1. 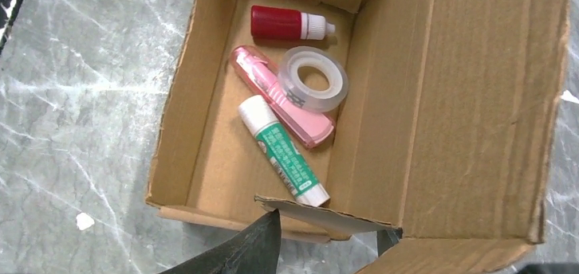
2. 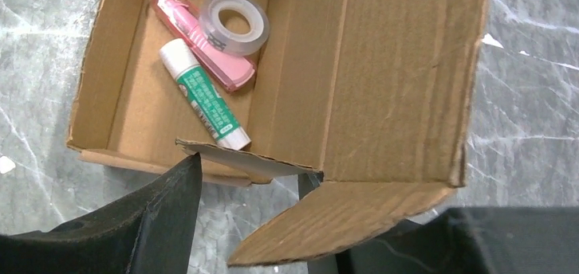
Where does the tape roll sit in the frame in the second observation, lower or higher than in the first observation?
higher
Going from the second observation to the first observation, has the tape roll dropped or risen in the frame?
dropped
